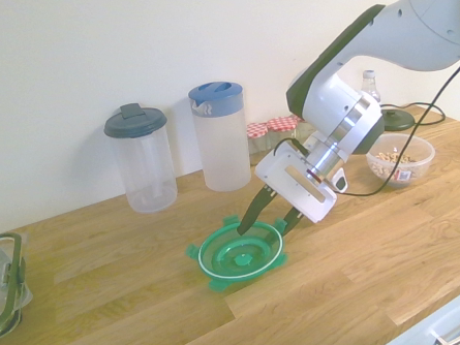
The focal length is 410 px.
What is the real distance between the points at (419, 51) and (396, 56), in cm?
3.5
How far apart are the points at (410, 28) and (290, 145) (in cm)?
31.7
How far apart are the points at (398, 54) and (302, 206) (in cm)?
36.9
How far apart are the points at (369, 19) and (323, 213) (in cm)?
41.8
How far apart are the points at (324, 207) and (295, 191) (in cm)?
9.2
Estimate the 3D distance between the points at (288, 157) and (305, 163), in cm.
4.4
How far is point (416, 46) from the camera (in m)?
0.515
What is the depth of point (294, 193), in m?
0.766
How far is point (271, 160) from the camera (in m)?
0.726
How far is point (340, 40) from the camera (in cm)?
60.1
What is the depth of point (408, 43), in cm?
51.9
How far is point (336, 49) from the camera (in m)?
0.612
